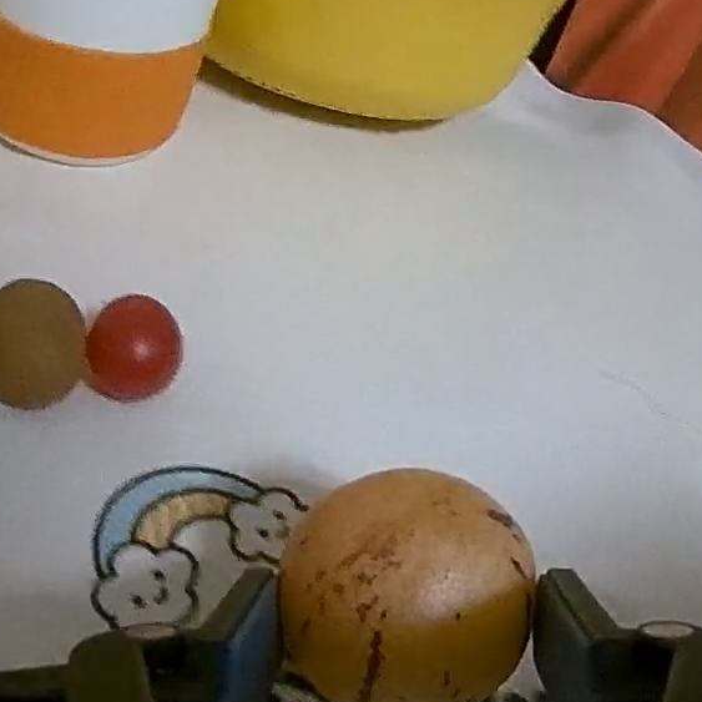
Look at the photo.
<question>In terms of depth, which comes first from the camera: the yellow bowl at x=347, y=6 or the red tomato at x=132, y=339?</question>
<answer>The red tomato.</answer>
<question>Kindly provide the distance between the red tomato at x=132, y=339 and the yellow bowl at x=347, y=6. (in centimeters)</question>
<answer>17.5 cm.</answer>
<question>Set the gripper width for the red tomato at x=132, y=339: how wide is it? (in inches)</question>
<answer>0.9 in.</answer>
